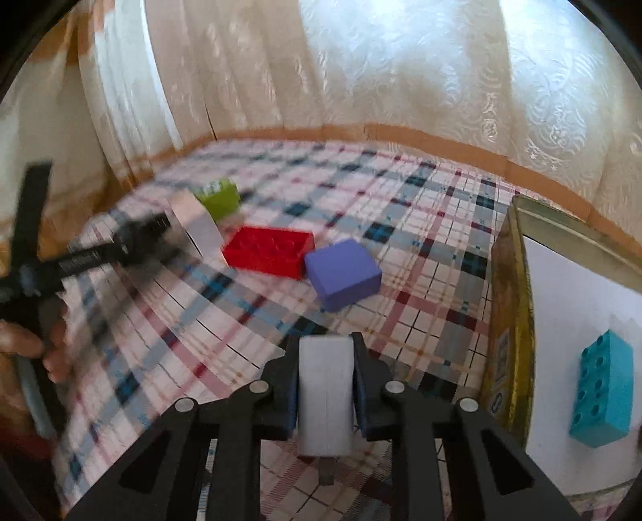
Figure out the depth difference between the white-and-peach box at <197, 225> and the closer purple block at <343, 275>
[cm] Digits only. 3.5
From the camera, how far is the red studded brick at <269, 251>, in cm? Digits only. 17.3
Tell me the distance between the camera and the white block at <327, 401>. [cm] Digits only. 8.7
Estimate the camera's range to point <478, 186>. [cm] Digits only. 24.4
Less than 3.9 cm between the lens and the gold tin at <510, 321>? no
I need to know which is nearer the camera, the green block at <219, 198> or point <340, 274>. point <340, 274>
